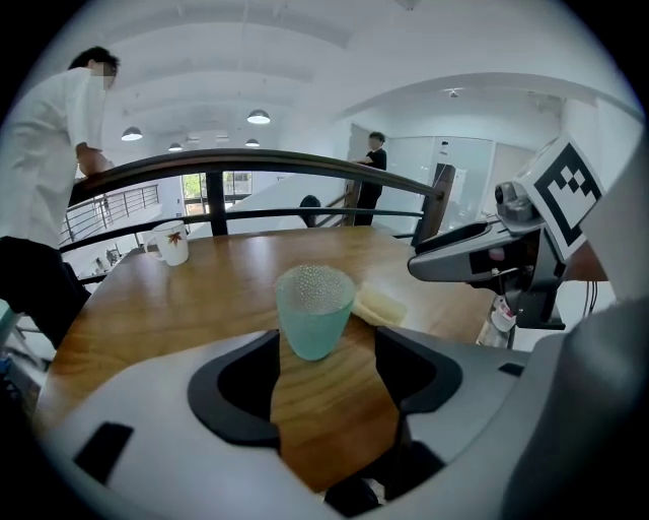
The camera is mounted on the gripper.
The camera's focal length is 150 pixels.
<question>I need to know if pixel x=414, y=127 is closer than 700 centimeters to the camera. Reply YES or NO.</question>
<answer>YES.</answer>
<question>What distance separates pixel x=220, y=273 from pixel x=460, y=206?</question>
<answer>401.3 centimeters.</answer>
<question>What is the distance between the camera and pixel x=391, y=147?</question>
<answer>350.3 centimeters.</answer>
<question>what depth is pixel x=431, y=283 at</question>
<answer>34.2 centimeters.</answer>
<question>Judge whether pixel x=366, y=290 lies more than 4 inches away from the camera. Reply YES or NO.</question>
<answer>YES.</answer>
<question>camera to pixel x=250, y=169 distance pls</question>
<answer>46.5 centimeters.</answer>
